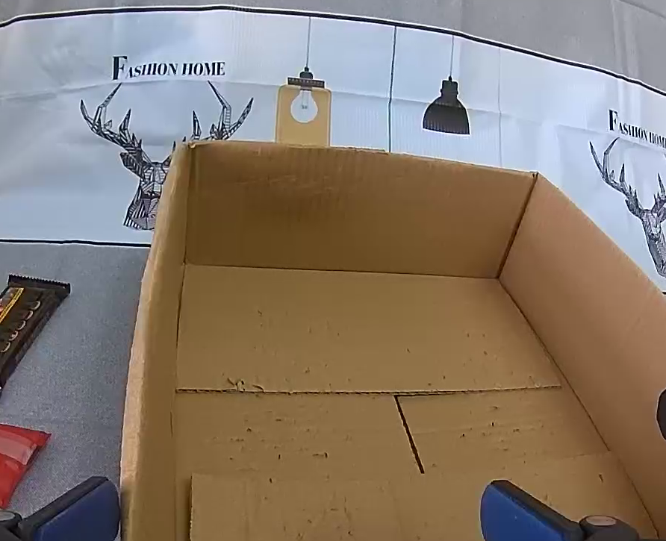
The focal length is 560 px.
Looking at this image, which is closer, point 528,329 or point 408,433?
point 408,433

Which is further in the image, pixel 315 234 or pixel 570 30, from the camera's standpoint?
pixel 570 30

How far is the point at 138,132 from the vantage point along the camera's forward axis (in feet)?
1.79

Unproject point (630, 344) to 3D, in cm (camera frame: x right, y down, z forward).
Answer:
(18.9, 4.1, 31.3)

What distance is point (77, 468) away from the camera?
0.840 feet

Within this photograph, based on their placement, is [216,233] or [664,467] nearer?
[664,467]

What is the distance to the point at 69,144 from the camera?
1.730 feet

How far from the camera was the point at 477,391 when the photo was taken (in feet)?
1.12

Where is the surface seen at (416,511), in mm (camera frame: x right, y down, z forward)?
(43, 119, 257)

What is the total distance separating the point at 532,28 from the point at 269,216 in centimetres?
45.7

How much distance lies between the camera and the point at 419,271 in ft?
1.44

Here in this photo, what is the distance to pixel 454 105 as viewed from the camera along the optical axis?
24.07 inches

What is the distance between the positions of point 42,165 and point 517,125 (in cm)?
53.3

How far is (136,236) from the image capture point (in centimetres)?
47.2

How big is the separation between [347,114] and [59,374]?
413 mm

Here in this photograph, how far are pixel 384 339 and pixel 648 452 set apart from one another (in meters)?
0.19

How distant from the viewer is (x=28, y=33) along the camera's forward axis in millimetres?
503

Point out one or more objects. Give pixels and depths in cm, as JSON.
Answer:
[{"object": "dark chocolate bar", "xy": [14, 334], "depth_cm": 32.0}, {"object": "grey cloth", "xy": [74, 368], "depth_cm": 31.9}, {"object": "cardboard box", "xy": [380, 211], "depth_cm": 40.4}]
